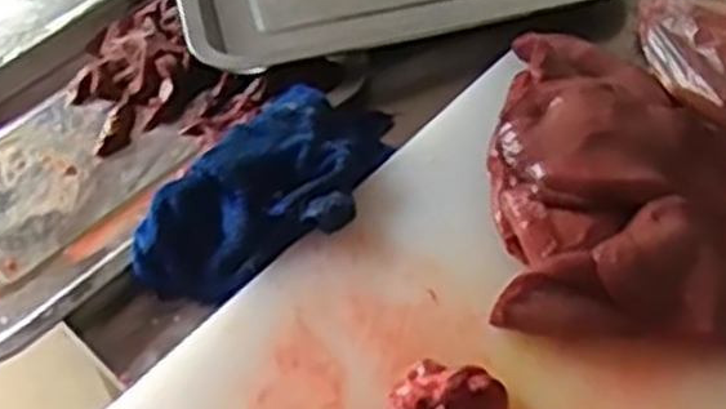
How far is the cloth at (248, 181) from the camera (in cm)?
58.5
